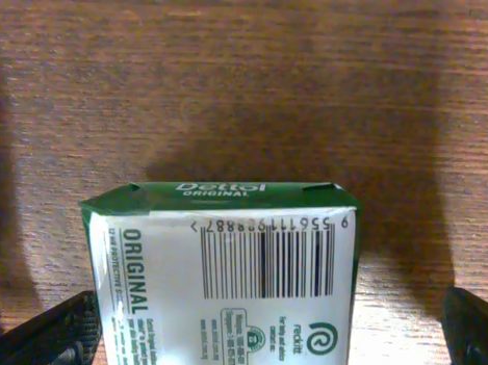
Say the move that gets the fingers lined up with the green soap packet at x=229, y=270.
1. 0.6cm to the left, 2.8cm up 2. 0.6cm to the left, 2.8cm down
1
